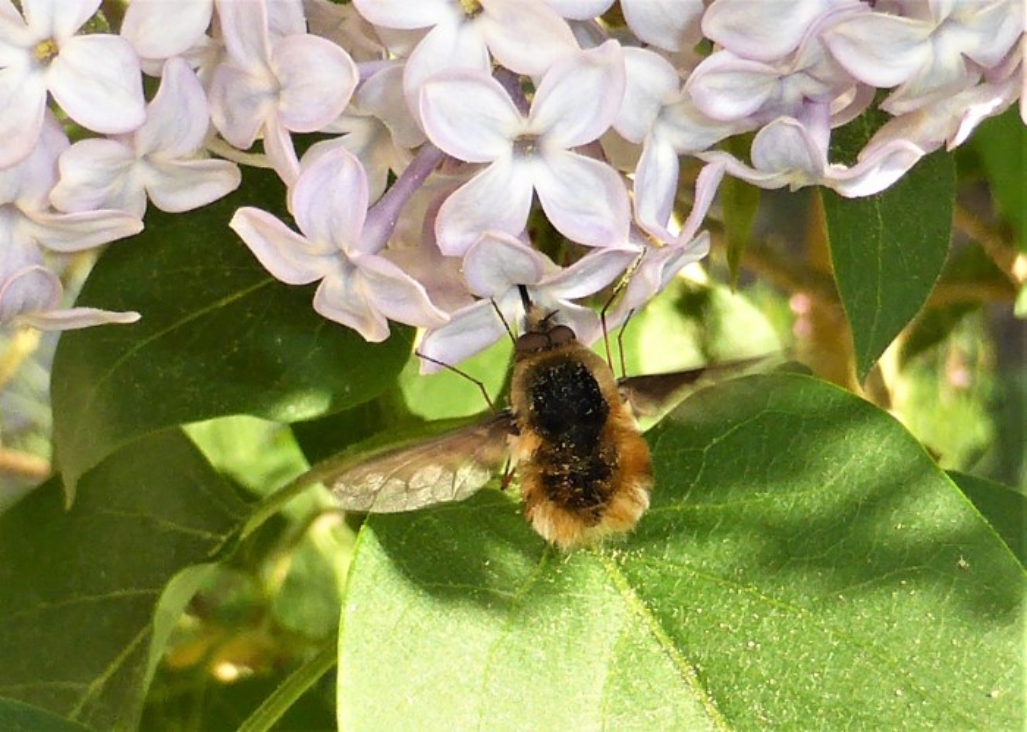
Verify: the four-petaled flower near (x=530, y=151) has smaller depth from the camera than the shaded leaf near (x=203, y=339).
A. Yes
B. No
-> A. Yes
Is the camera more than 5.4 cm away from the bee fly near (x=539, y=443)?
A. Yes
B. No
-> A. Yes
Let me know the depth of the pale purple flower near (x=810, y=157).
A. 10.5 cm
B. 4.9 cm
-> A. 10.5 cm
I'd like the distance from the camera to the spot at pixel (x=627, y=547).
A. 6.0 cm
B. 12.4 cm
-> B. 12.4 cm
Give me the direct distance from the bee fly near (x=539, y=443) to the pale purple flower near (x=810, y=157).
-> 2.4 cm
